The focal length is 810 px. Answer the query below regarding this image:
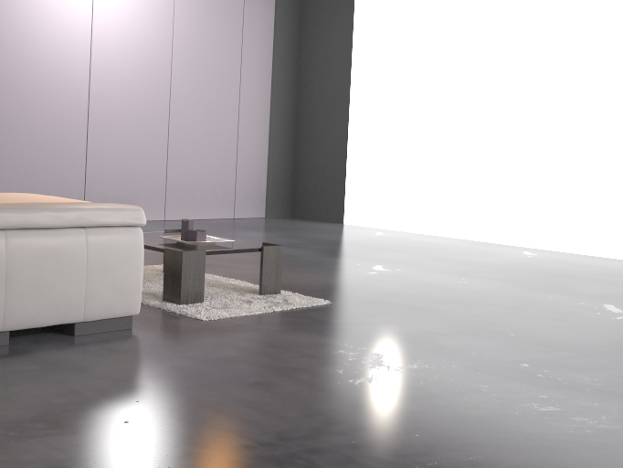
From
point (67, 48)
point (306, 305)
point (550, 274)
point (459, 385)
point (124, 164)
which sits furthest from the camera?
point (124, 164)

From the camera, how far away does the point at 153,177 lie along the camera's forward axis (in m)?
8.55

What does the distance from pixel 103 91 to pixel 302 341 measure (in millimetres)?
5298

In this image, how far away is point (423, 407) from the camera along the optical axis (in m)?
2.67

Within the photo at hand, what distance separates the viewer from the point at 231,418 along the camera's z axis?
2.44m

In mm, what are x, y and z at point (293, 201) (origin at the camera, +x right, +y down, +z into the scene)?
(-225, -408, 10130)

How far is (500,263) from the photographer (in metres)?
6.57

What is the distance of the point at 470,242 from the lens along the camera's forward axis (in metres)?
8.14

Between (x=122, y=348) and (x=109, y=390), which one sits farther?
(x=122, y=348)

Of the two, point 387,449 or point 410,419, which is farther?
point 410,419

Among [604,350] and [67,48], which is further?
[67,48]

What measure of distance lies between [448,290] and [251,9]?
538cm

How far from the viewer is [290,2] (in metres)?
9.76

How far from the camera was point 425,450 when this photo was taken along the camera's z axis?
229 centimetres

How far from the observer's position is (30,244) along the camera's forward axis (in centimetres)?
308

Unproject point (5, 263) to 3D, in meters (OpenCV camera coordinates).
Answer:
(-1.15, 0.11, 3.01)

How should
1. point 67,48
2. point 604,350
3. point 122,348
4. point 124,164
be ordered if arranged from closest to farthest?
point 122,348 < point 604,350 < point 67,48 < point 124,164

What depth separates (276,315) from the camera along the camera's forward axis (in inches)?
157

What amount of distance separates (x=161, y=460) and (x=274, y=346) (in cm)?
129

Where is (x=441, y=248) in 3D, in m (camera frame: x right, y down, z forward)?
(1.18, 0.12, 7.48)

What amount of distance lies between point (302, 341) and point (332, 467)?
1372 mm

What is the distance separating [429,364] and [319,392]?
25.3 inches

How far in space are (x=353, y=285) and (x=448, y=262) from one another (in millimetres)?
1611
